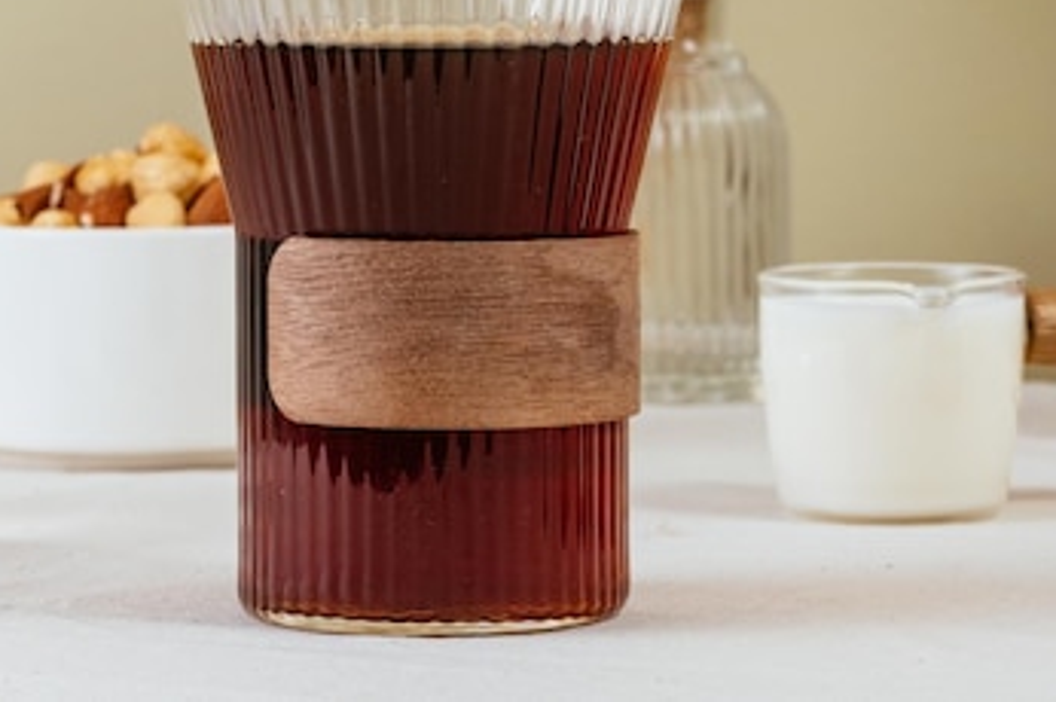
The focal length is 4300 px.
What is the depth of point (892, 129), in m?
1.068
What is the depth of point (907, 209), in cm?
106.7
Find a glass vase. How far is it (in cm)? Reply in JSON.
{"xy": [709, 212], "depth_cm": 99.1}
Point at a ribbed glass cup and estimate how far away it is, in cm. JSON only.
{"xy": [425, 160], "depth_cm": 69.4}
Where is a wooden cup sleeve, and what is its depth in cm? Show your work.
Pixel: (453, 334)
Opposite edges: (270, 334), (636, 331)
Apparent size = sqrt((636 - 270)^2 + (334 - 331)^2) = 366 px
True size: about 5.9 cm
Distance = focal length * true size / apparent size = 4300 * 5.9 / 366 = 69.3 cm
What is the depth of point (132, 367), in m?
0.879
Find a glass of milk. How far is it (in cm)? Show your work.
Pixel: (892, 386)
Opposite edges: (761, 337), (1014, 434)
Apparent size = sqrt((1014 - 761)^2 + (434 - 337)^2) = 271 px
True size: about 5.1 cm
Distance = focal length * true size / apparent size = 4300 * 5.1 / 271 = 80.9 cm
